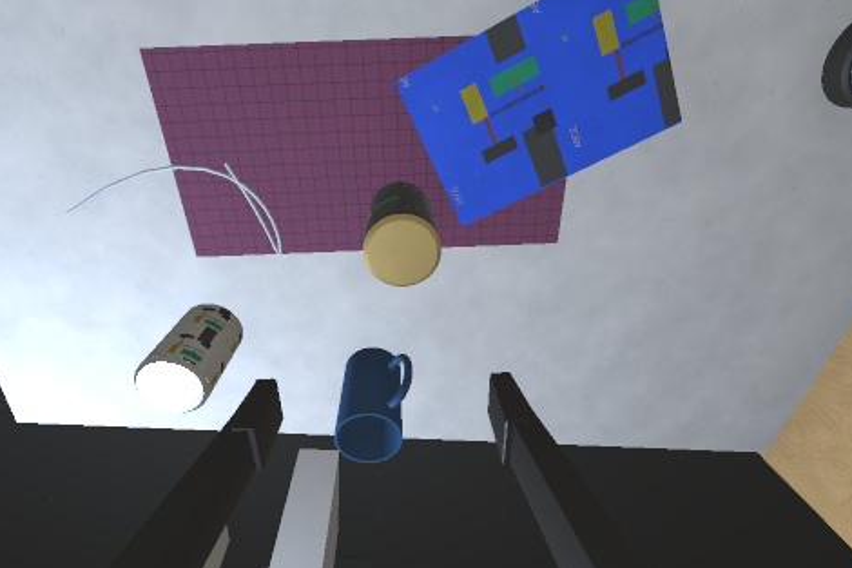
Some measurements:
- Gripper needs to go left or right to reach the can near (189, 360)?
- My answer: left.
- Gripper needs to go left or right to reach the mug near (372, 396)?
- My answer: left.
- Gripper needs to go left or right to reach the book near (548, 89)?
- My answer: right.
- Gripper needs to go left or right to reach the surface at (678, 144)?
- My answer: right.
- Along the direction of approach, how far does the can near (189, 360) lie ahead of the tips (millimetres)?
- Estimated 214 millimetres.
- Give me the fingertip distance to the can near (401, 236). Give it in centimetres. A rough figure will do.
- Looks like 19 centimetres.
